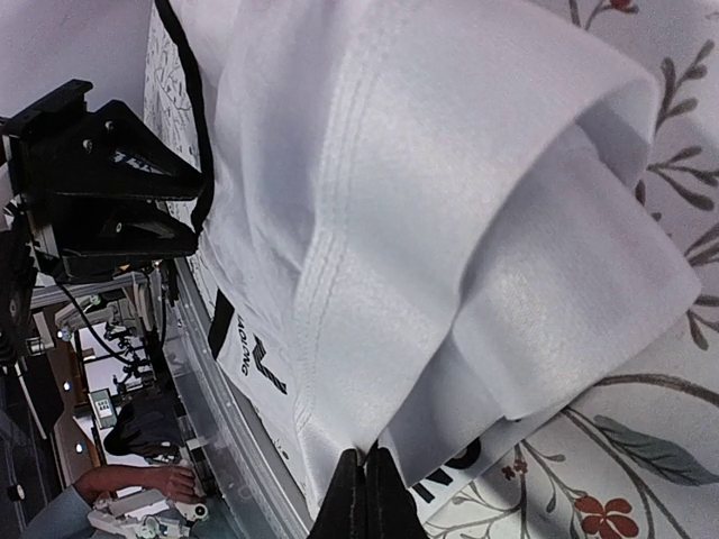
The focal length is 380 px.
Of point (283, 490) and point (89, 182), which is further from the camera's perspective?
point (283, 490)

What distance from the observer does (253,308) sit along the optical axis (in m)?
0.17

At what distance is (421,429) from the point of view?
9.6cm

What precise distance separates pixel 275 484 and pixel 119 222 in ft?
0.71

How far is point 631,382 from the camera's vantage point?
5.3 centimetres

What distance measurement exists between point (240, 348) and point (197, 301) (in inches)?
7.04

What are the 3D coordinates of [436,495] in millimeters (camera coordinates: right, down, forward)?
(23, 70, 101)

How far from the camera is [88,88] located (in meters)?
0.15

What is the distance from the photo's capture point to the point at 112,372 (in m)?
3.29

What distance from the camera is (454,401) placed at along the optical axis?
0.288ft

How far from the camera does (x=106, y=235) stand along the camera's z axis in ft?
0.59

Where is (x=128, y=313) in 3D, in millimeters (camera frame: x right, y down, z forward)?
(-849, 171, 1214)

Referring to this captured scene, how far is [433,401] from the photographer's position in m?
0.09

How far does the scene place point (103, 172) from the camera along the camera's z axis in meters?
0.14

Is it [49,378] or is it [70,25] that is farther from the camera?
[49,378]

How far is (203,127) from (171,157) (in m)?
0.02

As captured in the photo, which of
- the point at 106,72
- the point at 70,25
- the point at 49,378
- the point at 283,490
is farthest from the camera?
the point at 49,378

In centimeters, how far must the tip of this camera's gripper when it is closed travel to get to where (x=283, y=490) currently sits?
19.7

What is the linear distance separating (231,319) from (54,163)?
0.407ft

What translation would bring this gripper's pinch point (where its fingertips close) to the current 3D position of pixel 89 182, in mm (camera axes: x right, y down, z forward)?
(-125, -91, 47)

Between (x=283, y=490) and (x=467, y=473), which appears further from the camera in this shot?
(x=283, y=490)

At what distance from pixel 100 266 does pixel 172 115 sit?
7.10 inches

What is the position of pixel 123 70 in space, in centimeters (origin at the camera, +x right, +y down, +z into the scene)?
(-35.1, -29.0, 43.7)

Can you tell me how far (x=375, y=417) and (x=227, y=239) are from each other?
0.12 meters

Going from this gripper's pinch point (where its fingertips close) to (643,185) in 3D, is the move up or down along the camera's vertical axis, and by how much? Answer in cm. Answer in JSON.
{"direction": "up", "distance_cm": 6.5}

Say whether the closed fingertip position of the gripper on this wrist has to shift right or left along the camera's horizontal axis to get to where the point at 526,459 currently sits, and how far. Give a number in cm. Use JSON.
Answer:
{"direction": "right", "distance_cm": 3.6}

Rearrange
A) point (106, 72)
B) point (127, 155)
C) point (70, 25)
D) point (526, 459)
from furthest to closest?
point (106, 72) > point (70, 25) > point (127, 155) > point (526, 459)
